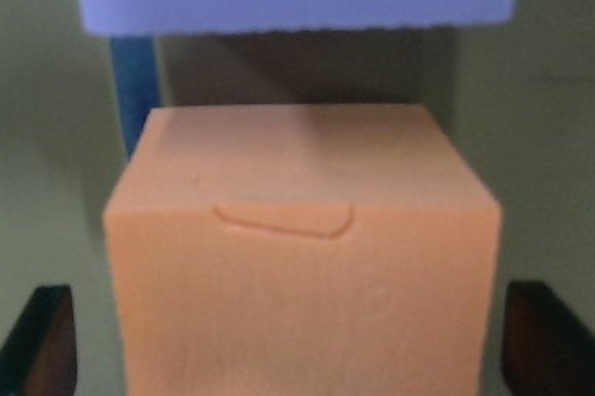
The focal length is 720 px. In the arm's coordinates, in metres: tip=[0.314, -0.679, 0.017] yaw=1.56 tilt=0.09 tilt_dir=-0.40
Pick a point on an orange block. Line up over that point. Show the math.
Orange block: pixel (300, 295)
Spot straight below the gripper: (288, 298)
Offset right in the image ~ 0.002 m
Offset up in the image ~ 0.026 m
Image right, in the arm's axes = (cos(yaw), sin(yaw)) = (cos(1.56), sin(1.56)) = (0.011, 1.000)
Image up, in the arm's axes = (-sin(yaw), cos(yaw)) = (-1.000, 0.011)
Move = offset right * image right + offset up * image up = 0.002 * (0.011, 1.000) + 0.026 * (-1.000, 0.011) = (-0.026, 0.002) m
Goal = tip + move = (0.314, -0.679) + (-0.026, 0.002) = (0.288, -0.677) m
Length of the move = sqrt((-0.026)**2 + 0.002**2) = 0.026 m
Already lined up (within 0.02 m)? 0.026 >= 0.02, so no
